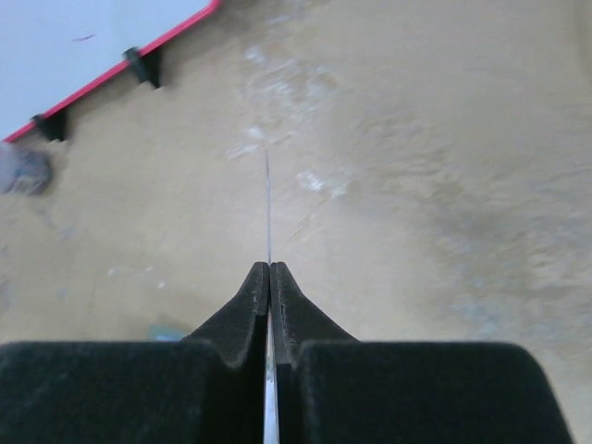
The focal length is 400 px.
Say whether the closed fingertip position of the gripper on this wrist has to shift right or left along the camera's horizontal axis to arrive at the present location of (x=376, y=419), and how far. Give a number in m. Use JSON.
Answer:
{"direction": "right", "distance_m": 0.016}

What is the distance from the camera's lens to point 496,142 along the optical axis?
28.1 cm

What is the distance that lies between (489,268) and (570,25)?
0.165 metres

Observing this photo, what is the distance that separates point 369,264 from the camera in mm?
309

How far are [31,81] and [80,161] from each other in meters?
0.093

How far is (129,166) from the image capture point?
0.414 meters

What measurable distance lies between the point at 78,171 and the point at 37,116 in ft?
0.236

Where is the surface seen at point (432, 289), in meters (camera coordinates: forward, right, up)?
(0.290, 0.097, -0.048)

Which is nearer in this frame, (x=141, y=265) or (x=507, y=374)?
(x=507, y=374)

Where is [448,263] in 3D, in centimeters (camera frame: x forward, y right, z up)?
(28.8, 10.6, -2.9)

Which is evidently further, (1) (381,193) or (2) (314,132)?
(2) (314,132)

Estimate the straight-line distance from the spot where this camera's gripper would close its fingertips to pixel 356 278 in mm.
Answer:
175

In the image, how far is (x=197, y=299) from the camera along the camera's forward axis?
1.214 ft

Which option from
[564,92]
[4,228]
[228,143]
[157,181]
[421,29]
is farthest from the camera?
[4,228]

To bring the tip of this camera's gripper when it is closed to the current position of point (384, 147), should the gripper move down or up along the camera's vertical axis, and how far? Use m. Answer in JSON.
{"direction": "up", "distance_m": 0.074}

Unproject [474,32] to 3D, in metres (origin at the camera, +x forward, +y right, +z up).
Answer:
(0.291, 0.126, 0.134)

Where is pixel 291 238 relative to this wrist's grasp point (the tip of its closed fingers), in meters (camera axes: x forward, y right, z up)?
(0.187, 0.006, 0.004)

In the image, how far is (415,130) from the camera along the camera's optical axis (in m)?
0.302

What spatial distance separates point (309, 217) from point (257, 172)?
0.064 m

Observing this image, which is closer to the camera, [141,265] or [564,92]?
[564,92]

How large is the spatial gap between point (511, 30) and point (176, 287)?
34.1 centimetres

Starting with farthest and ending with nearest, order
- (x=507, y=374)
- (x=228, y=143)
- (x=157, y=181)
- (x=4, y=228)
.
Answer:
(x=4, y=228) → (x=157, y=181) → (x=228, y=143) → (x=507, y=374)

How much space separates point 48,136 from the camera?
435 mm

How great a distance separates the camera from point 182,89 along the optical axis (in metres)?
0.392

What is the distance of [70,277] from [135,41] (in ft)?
0.872

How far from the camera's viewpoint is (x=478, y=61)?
288 millimetres

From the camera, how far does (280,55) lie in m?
0.351
